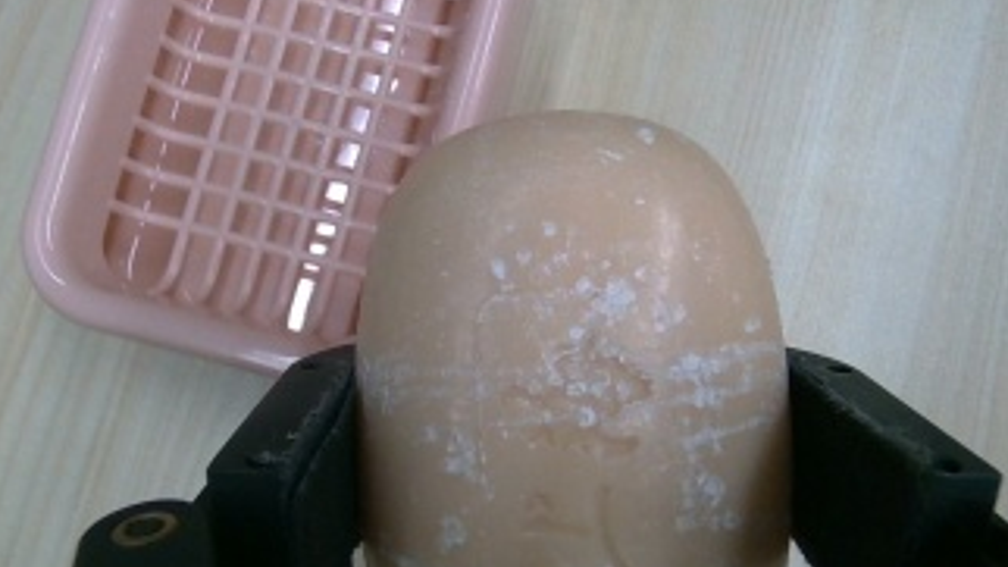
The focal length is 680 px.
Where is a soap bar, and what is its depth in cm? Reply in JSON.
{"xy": [568, 346], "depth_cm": 7.2}
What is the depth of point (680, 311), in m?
0.073
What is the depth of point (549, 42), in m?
0.172
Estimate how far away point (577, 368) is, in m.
0.071
